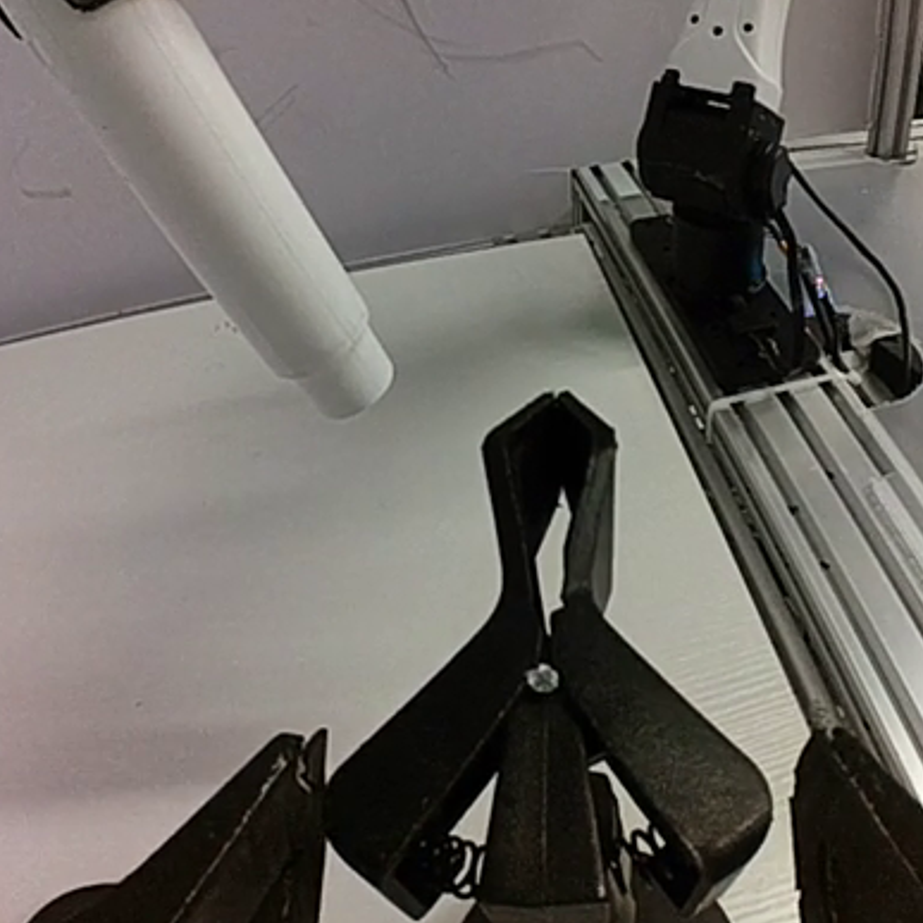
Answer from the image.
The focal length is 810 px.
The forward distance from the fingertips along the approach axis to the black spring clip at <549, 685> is 5 mm.
